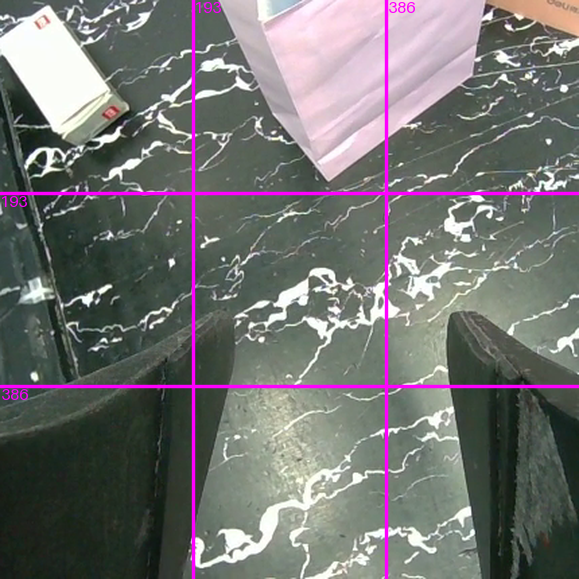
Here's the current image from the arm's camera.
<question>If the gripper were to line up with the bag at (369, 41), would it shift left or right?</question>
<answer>Right</answer>
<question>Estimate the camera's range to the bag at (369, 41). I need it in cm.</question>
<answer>28.1 cm</answer>
